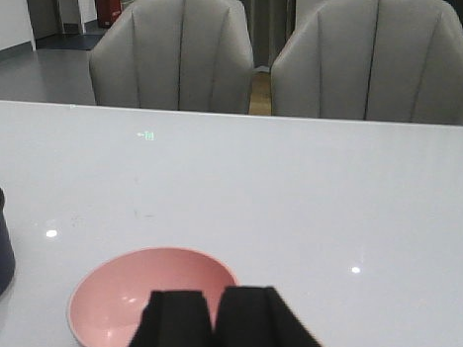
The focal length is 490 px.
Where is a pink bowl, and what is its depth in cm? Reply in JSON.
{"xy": [107, 304], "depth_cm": 41.0}
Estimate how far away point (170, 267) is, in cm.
43.7
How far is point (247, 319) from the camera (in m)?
0.097
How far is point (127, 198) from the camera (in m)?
0.650
